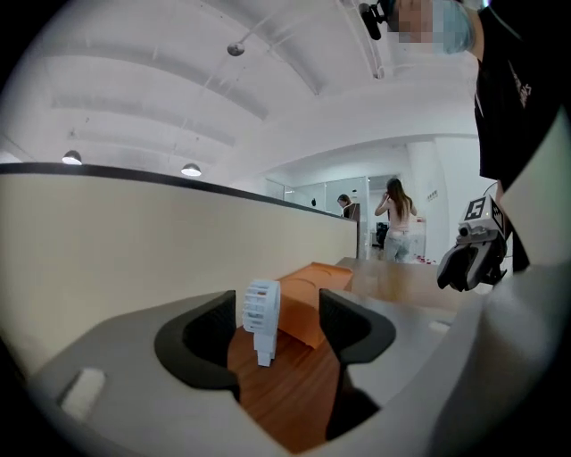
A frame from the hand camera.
What's the depth of the point at (176, 206) in this frame in m?
roughly 0.15 m
Which is the closer of the two, the point at (360, 195) or the point at (233, 240)?
the point at (233, 240)
I'm trying to figure out how much farther back the point at (234, 171) is than the point at (386, 285). Any idea in m?
roughly 3.40 m
From where the camera stands, is the point at (208, 113) or the point at (365, 234) closer?
the point at (208, 113)
